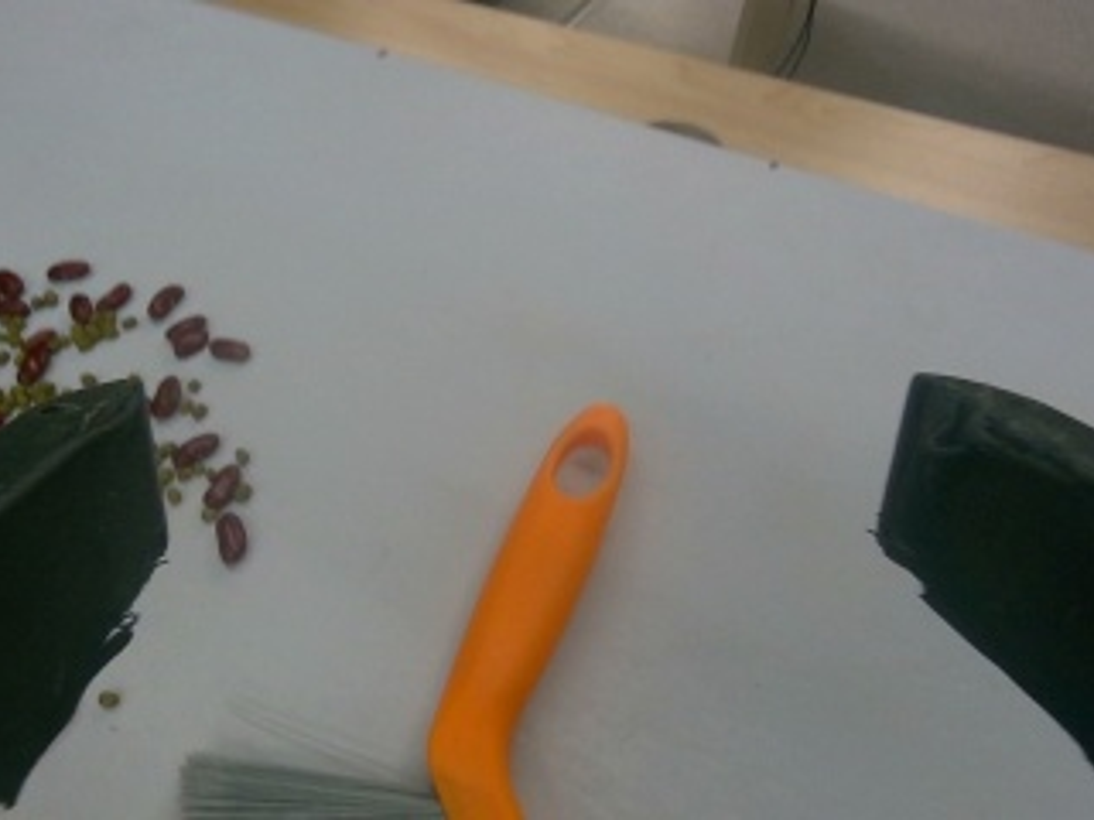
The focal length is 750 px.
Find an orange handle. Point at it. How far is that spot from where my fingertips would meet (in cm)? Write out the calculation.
Where the fingertips would meet: pixel (526, 453), depth: about 11.2 cm
Orange handle: pixel (552, 541), depth: about 20.0 cm
Forward = object depth - fingertip depth = 20.0 - 11.2 = 8.8 cm
Right of the fingertips: about 1.4 cm
Down from the fingertips: about 2.9 cm
Straight-line distance = sqrt(forward^2 + right^2 + down^2) = sqrt(8.8^2 + 1.4^2 + 2.9^2) = 9.4 cm
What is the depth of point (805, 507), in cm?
22.1
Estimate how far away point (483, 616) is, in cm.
19.1
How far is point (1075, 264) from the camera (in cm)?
27.8
